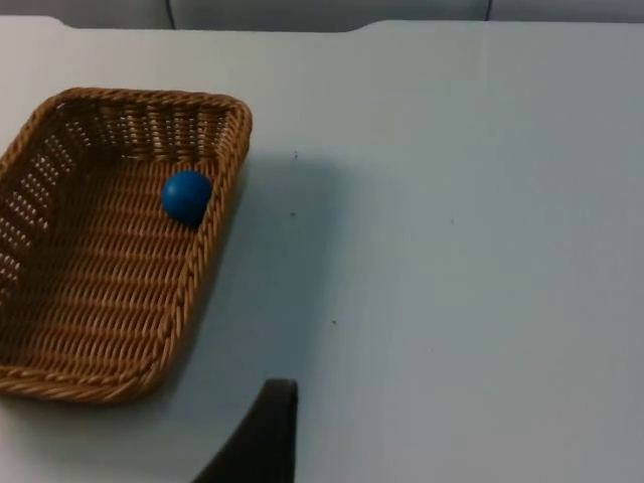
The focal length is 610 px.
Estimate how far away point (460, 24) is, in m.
0.73
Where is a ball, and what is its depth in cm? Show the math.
Location: (186, 196)
Edge pixels: (176, 221), (194, 170)
Size in the image = sqrt((194 - 176)^2 + (221 - 170)^2) = 54 px
True size: about 4.5 cm
Depth = focal length * true size / size in the image = 610 * 4.5 / 54 = 50.8 cm
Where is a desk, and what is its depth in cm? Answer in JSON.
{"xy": [463, 222], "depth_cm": 52.3}
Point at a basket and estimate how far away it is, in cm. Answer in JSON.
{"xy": [59, 313], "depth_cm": 47.2}
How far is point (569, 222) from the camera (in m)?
0.52
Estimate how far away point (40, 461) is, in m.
0.40
